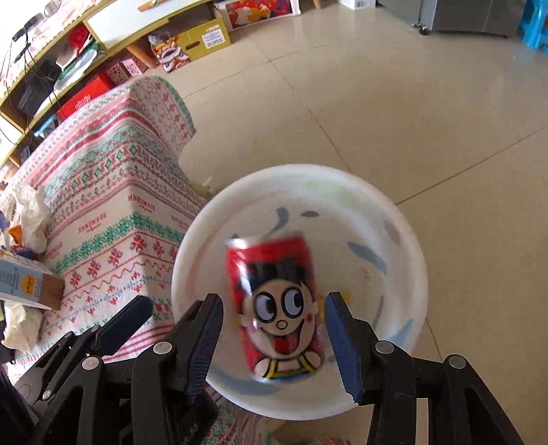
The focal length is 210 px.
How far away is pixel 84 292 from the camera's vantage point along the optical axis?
0.21 meters

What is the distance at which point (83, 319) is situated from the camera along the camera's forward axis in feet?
0.65

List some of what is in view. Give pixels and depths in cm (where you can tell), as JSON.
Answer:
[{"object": "red drink can", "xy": [274, 304]}, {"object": "white basin", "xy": [401, 220], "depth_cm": 16.7}]

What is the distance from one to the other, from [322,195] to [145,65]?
1133 millimetres

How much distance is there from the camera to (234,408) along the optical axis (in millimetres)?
169

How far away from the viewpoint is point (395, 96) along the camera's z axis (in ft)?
2.05

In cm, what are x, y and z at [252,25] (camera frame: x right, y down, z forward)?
(-10.3, -100.0, 88.2)

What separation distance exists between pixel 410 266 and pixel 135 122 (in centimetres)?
35.6

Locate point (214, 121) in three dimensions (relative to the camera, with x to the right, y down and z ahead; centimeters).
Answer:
(-18.2, -32.8, 68.1)

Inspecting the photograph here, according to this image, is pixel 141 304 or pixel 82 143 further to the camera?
pixel 82 143

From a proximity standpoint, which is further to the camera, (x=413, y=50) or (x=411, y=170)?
(x=413, y=50)

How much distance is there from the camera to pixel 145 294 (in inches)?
7.77

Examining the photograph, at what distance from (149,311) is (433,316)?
1.787 feet

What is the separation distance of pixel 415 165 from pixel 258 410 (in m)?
0.63

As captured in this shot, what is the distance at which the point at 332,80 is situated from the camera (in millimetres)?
678

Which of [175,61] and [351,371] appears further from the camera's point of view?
[175,61]

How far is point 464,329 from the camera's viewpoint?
1.313 feet

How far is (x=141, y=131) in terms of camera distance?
0.27m
